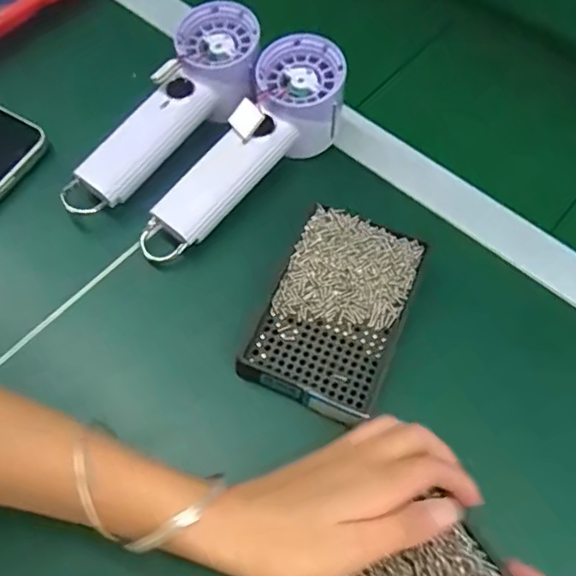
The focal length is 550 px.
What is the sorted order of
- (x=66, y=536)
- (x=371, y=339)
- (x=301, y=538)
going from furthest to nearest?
1. (x=371, y=339)
2. (x=66, y=536)
3. (x=301, y=538)

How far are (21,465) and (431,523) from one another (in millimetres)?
200

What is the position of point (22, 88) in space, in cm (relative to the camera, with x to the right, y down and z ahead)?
(-21.0, -15.7, 43.6)

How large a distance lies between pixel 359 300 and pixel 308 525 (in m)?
0.162

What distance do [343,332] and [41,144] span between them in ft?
0.870

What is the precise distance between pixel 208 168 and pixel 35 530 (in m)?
0.255

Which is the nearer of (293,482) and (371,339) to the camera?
(293,482)

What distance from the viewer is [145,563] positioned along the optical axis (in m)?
0.275

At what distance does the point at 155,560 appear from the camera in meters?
0.277

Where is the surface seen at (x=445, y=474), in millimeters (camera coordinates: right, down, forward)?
(84, 101, 295)

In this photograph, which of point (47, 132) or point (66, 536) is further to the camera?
point (47, 132)

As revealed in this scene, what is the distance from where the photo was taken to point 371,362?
35.4 cm

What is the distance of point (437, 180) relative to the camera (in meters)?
0.467

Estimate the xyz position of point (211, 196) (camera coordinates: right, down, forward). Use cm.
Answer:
(-5.3, -6.2, 38.3)

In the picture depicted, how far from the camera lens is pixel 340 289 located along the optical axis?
37.0 cm

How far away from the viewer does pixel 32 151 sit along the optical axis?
1.325 ft

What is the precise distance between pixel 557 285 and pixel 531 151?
32.7 centimetres

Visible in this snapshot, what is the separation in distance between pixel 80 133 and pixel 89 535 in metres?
0.315

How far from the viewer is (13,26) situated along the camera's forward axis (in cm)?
44.8

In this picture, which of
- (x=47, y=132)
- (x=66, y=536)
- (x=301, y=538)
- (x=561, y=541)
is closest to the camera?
(x=301, y=538)

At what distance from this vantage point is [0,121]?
40.8 cm

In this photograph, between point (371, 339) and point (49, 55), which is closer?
point (371, 339)

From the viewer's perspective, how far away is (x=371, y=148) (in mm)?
458
